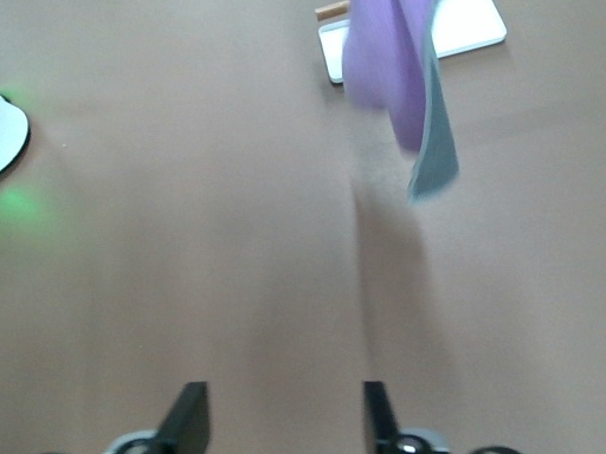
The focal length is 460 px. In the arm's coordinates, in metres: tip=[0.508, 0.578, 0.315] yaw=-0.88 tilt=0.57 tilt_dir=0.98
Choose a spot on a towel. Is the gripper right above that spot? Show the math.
Towel: at (391, 53)
Going straight down, the gripper lands at: (362, 422)
Offset right in the picture: about 0.053 m
Offset up in the picture: about 0.225 m
Picture right, in the arm's axes = (cos(yaw), sin(yaw)) = (cos(-0.88), sin(-0.88)) = (0.637, -0.771)
Picture up, in the arm's axes = (-sin(yaw), cos(yaw)) = (0.771, 0.637)
Move = offset right * picture right + offset up * picture up = 0.053 * (0.637, -0.771) + 0.225 * (0.771, 0.637) = (0.207, 0.102) m
Goal = tip + move = (0.508, 0.578) + (0.207, 0.102) = (0.715, 0.680) m
Length of the move = sqrt(0.207^2 + 0.102^2) = 0.231 m
Lined up (within 0.02 m)? 0.231 >= 0.02, so no
